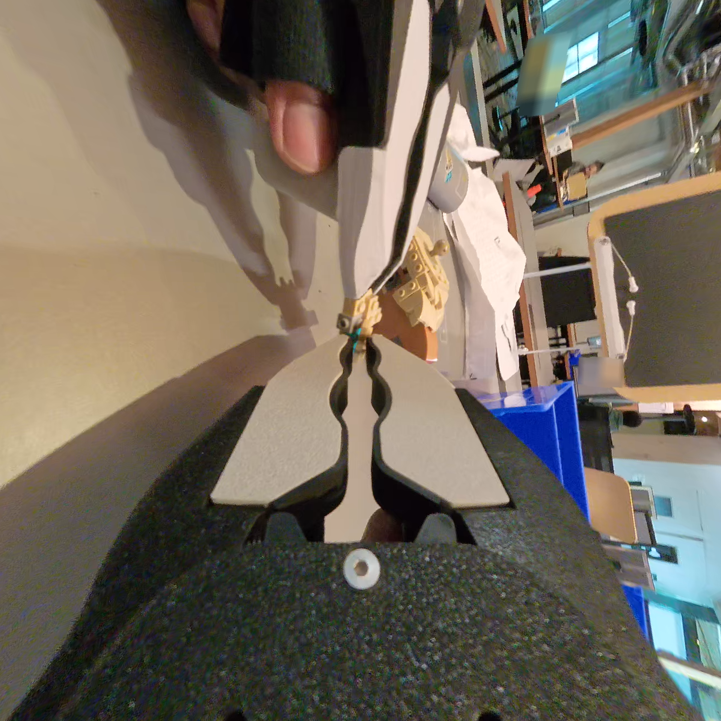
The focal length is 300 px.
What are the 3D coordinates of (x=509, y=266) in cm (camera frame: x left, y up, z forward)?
(-21.1, 13.4, 42.8)

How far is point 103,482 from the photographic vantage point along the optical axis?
0.322 ft

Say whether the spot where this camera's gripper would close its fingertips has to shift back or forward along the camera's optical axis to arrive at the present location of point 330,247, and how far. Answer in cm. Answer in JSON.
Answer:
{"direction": "forward", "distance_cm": 5.5}

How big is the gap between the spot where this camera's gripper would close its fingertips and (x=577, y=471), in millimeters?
413

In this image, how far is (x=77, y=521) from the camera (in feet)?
0.303

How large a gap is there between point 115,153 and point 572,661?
17.9 centimetres

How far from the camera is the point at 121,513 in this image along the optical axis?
10.1 cm

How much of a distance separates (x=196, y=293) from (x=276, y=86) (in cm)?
7.9

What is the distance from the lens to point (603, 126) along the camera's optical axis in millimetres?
4955

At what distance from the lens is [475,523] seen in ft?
0.198

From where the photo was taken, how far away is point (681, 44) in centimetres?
446.9

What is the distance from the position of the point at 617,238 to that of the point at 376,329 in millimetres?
533

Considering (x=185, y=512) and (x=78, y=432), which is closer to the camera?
(x=185, y=512)

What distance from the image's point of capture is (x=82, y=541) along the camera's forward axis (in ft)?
0.305

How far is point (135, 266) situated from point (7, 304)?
36mm

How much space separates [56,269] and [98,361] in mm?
30

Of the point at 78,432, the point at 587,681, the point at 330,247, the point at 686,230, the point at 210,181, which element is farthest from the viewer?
the point at 686,230

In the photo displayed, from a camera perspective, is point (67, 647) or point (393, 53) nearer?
point (67, 647)

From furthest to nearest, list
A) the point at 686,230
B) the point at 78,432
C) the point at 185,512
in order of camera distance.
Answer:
the point at 686,230
the point at 78,432
the point at 185,512

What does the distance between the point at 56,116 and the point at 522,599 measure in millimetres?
177

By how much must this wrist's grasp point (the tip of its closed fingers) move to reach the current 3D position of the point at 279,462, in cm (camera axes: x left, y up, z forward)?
(1.9, -3.4, -7.3)

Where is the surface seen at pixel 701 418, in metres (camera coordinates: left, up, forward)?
(-5.470, -0.925, 4.856)

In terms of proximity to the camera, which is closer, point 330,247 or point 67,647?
point 67,647

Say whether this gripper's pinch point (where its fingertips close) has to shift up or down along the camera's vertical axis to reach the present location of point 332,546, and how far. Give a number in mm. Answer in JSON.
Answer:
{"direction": "down", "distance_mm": 42}

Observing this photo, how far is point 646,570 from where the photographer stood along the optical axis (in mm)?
2130

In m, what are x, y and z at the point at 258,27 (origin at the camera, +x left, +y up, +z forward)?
(0.029, 0.094, 0.085)

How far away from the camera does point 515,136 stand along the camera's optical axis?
3.655 metres
